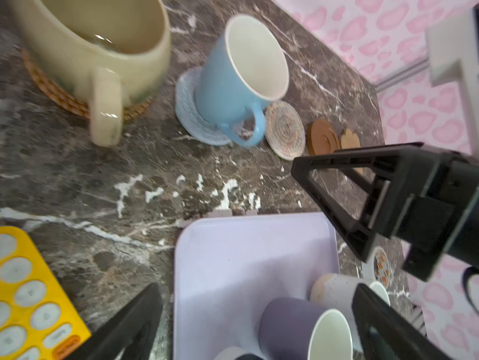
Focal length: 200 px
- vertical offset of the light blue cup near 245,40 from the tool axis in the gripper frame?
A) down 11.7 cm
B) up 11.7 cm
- B
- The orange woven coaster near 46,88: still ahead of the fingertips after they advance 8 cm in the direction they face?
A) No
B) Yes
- B
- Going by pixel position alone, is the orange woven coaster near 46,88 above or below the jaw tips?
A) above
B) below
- A
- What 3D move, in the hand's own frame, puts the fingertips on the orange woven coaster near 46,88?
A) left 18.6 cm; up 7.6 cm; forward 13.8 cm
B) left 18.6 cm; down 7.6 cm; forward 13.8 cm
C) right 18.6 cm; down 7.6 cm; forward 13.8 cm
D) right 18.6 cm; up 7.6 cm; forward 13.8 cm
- A
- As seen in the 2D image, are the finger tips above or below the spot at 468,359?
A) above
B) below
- A
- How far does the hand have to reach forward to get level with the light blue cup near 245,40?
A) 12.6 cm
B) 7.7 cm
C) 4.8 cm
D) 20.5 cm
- D
